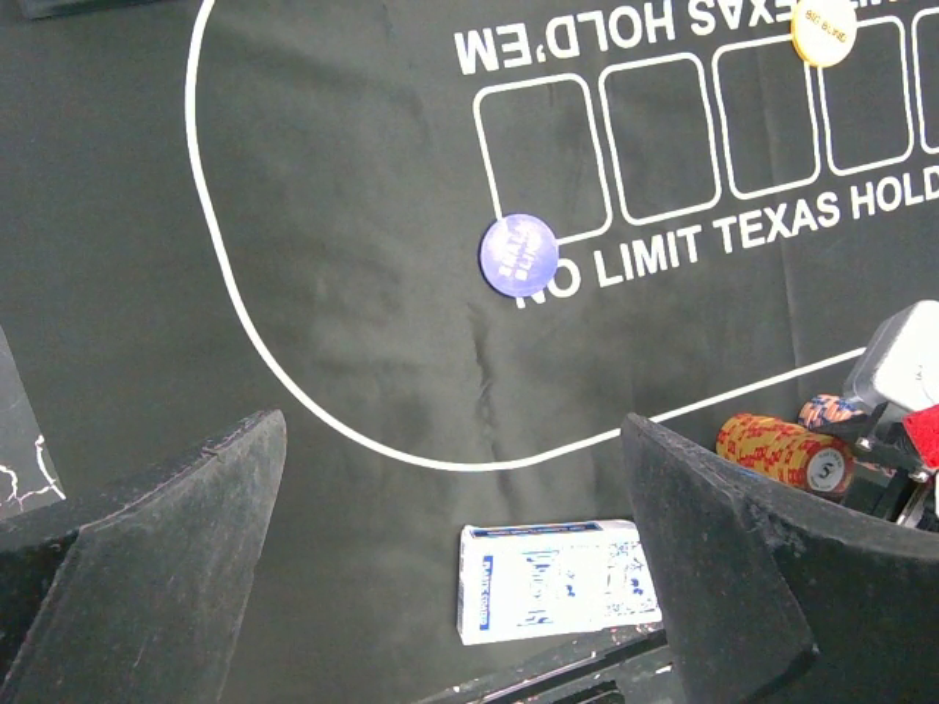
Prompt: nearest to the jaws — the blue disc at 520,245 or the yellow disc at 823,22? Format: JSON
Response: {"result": "blue disc"}

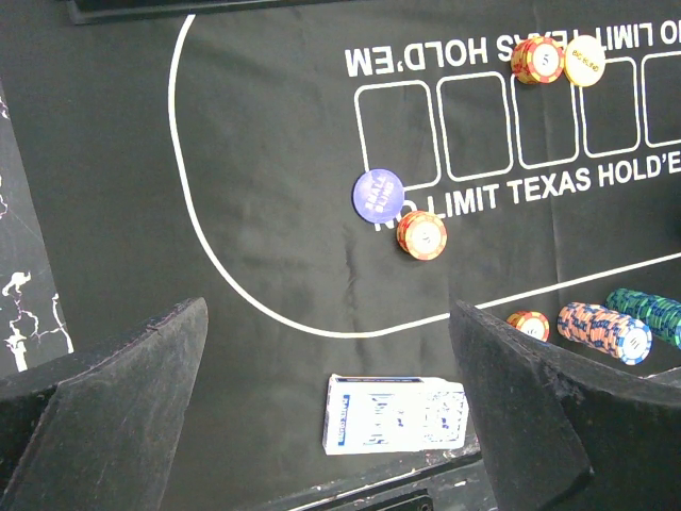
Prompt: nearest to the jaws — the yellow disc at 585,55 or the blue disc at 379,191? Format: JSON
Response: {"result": "blue disc"}

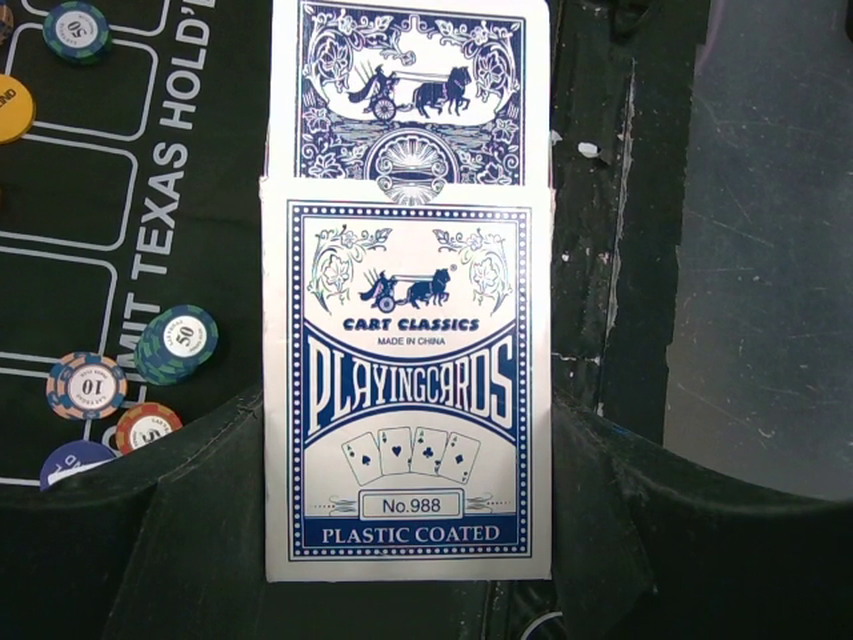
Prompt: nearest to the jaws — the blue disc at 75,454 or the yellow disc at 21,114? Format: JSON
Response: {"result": "blue disc"}

